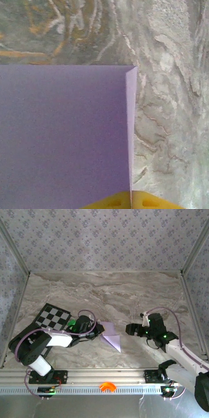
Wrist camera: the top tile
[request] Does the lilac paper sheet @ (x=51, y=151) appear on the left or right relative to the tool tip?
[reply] left
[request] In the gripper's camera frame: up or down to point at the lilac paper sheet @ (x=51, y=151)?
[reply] up
